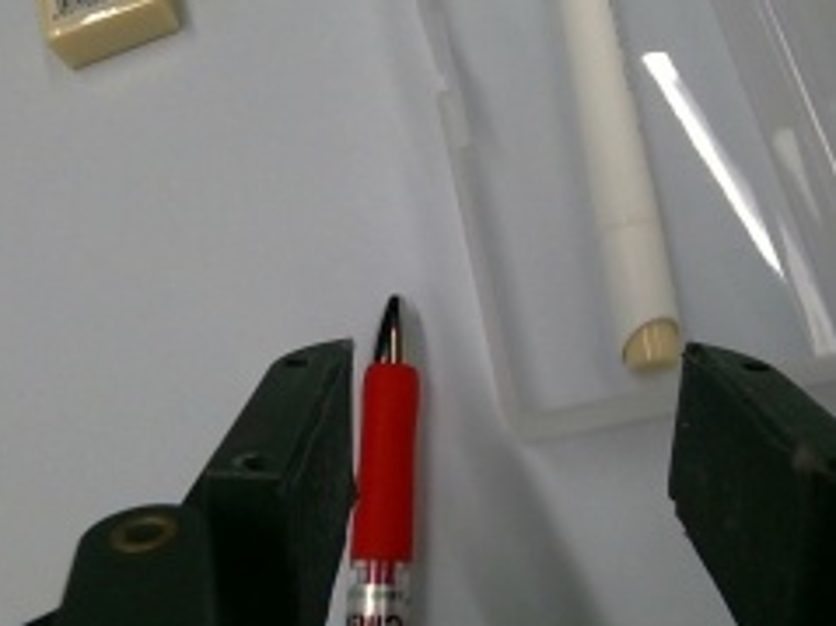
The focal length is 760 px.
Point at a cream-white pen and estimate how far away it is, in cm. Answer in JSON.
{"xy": [624, 194], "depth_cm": 16.1}
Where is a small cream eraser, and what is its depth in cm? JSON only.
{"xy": [110, 12], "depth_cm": 19.4}
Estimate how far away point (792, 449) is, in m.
0.072
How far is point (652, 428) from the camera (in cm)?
15.1
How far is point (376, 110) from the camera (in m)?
0.186
